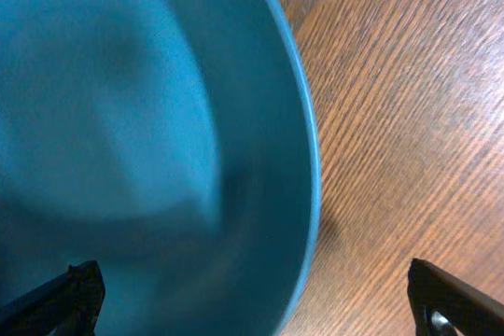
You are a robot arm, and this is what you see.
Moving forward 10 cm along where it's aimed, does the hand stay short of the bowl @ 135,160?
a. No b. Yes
a
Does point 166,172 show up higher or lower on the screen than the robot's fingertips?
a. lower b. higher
b
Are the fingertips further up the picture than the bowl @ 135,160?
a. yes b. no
b
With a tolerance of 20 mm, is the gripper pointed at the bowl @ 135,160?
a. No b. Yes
a
